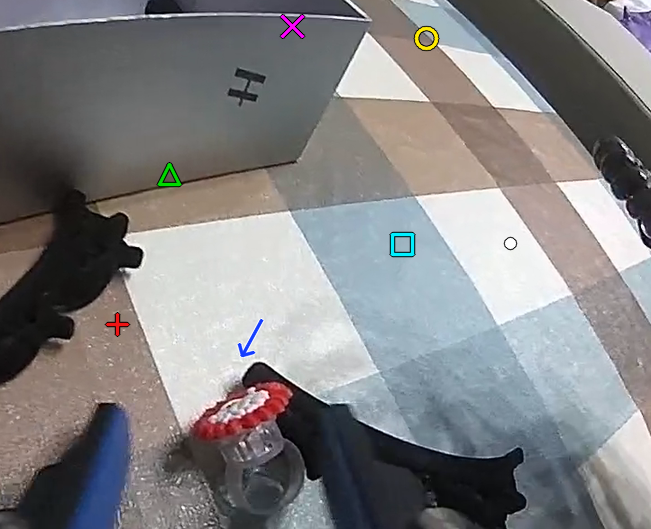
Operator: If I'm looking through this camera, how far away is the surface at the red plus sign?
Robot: 13.7 centimeters
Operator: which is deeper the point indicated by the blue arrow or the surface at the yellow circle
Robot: the surface at the yellow circle
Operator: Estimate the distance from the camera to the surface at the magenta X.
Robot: 14.6 centimeters
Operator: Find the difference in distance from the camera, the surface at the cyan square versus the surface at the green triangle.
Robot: 3.9 centimeters
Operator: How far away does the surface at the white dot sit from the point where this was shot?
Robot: 24.2 centimeters
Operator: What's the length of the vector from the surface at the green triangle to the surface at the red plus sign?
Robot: 5.4 centimeters
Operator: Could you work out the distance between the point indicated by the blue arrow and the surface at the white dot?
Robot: 14.6 centimeters
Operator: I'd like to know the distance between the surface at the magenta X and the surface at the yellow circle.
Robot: 23.9 centimeters
